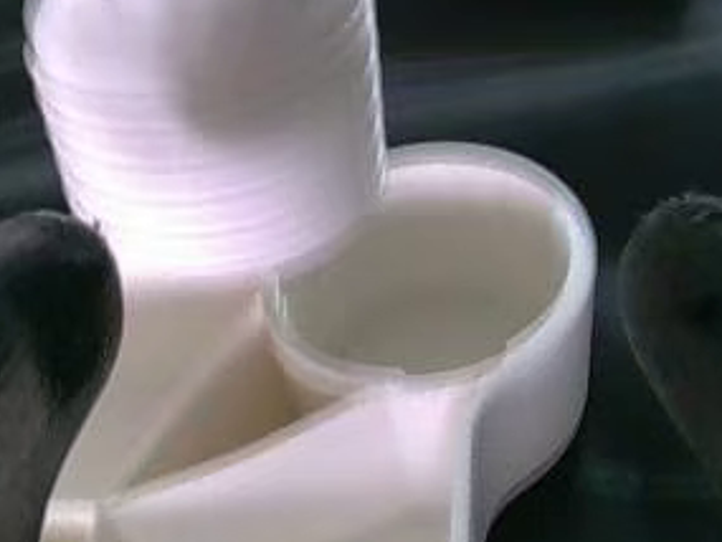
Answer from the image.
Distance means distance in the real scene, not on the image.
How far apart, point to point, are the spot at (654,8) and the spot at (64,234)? ~23.1 centimeters
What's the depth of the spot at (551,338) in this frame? ~17.7 centimeters
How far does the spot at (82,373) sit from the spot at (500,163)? ~17.0 centimeters
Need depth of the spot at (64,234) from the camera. ~9.4 centimeters
